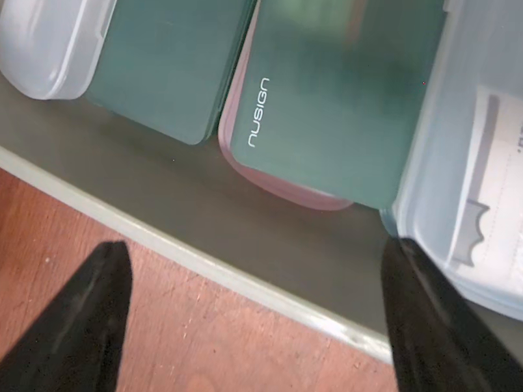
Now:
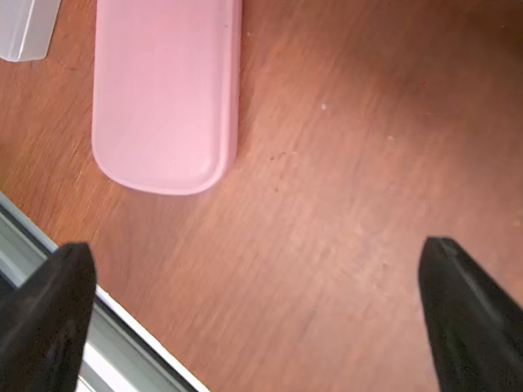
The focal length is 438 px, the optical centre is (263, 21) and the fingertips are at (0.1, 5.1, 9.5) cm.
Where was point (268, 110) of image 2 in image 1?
[7, 268]
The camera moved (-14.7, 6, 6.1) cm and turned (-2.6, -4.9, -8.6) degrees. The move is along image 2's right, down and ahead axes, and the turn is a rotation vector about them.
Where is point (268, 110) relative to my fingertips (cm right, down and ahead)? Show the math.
In image 1: (7, 268)
Lens distortion: small
Without the rotation = (7, 268) rotated by (2.6, 4.9, 8.6) degrees = (30, 197)
Shift in x = 30 - 268 = -238 px
Pixels from centre = 30 - 263 = -233 px
Depth = (focal length * move right - pixels from centre * move ahead) / shift = (438 * (-14.7) - (-233) * 6.1) / (-238) = (-6438.6 - (-1421.3)) / (-238) = -5017.3 / (-238) = 21.1 cm
Right of the camera ~ 0.2 cm
Down from the camera ~ 4.0 cm
Offset = (right, down, depth) - fingertips = (0.2, 4.0, 21.1) - (0.1, 5.1, 9.5) = (0.1, -1.1, 11.6) cm
If I closed now, would that point be between the fingertips? no
